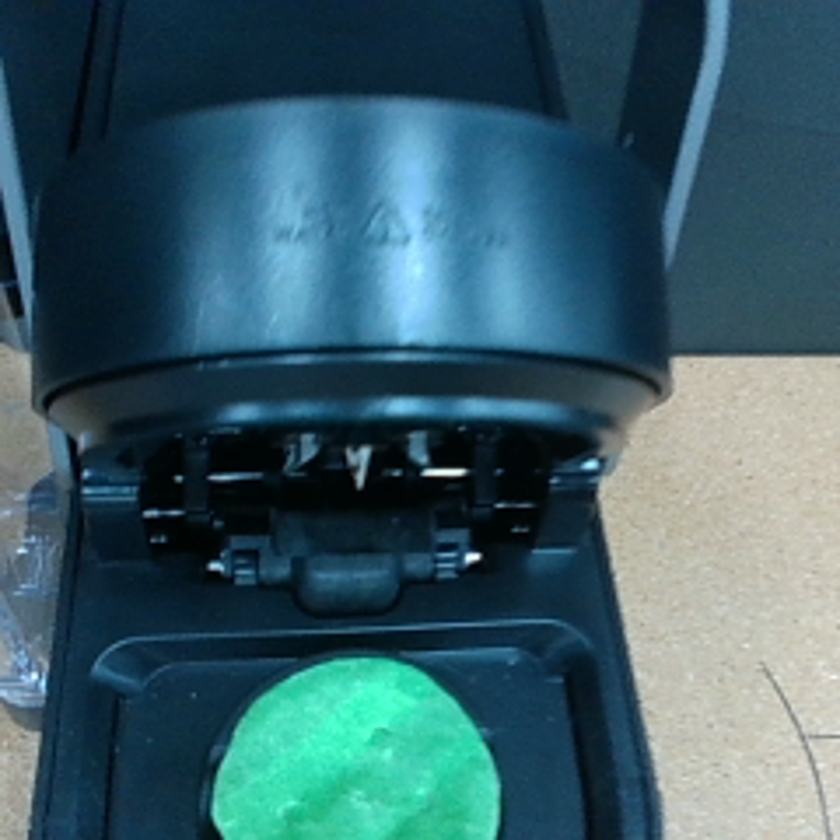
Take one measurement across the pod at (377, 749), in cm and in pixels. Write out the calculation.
Physical size ≈ 5.1 cm
Endpoints: (225, 749), (488, 749)
Apparent size = 488 - 225 = 263 px
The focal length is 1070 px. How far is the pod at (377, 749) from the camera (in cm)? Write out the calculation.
Depth = focal length × physical size / apparent size = 1070 × 5.1 / 263 = 20.7 cm
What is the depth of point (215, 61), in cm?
27.2
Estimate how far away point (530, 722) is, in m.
0.227
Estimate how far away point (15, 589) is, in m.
0.296
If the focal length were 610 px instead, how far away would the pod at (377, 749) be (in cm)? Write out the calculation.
Depth = focal length × physical size / apparent size = 610 × 5.1 / 263 = 11.8 cm
